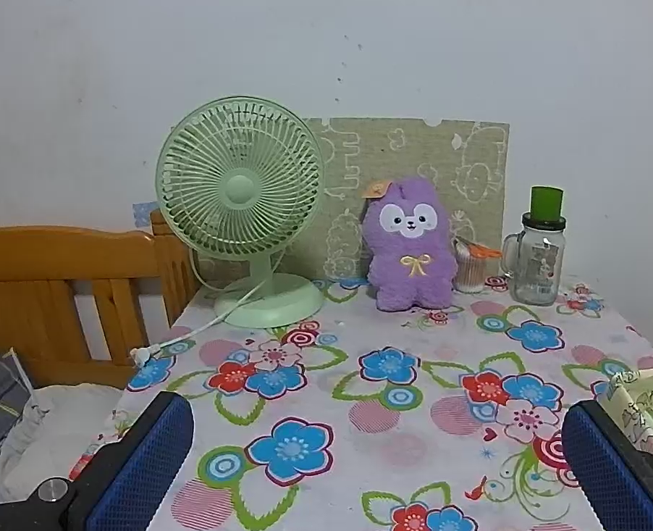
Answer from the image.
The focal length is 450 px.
<question>Identify the one closer to the camera: point (182, 143) or point (641, 180).</question>
<answer>point (182, 143)</answer>
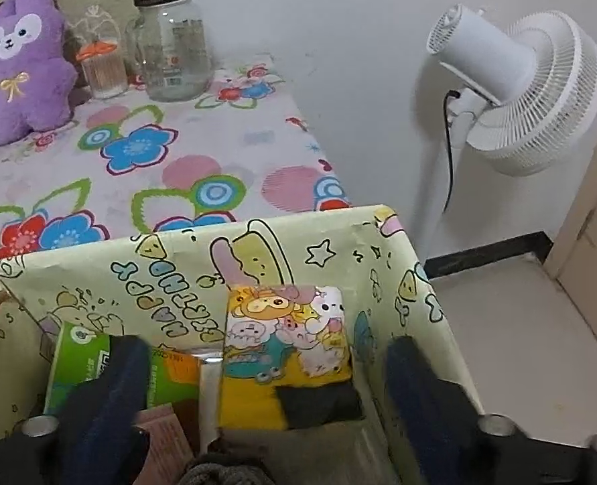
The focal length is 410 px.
<question>Identify the one closer to the camera: point (118, 6) or point (277, 62).</question>
<answer>point (118, 6)</answer>
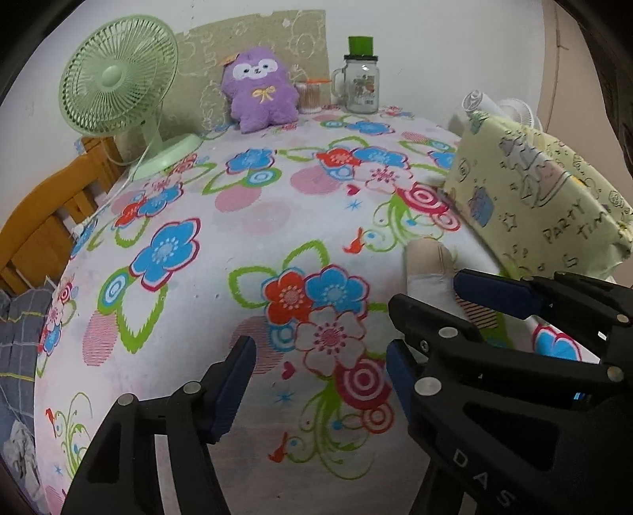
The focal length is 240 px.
<question>Identify the one closer to the camera: point (258, 420) or point (379, 99).</question>
<answer>point (258, 420)</answer>
